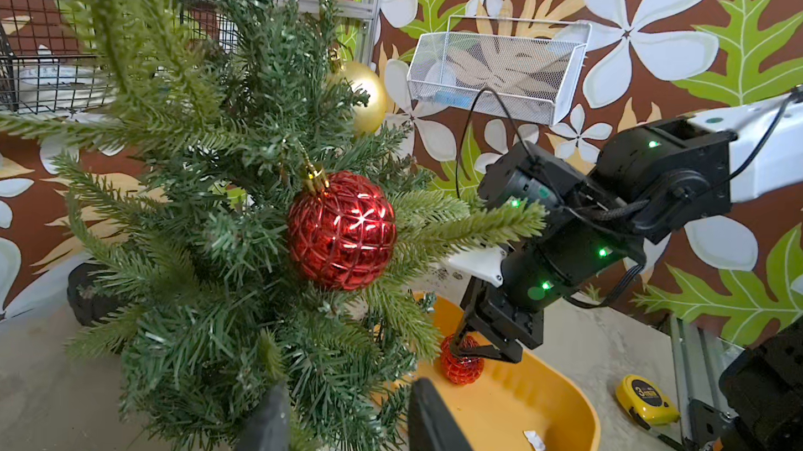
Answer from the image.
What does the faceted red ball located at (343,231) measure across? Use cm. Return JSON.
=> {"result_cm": 5.0}
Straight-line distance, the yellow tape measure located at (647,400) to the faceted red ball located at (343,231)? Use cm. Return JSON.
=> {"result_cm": 54.0}
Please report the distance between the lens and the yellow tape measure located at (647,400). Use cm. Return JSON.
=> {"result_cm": 46.9}
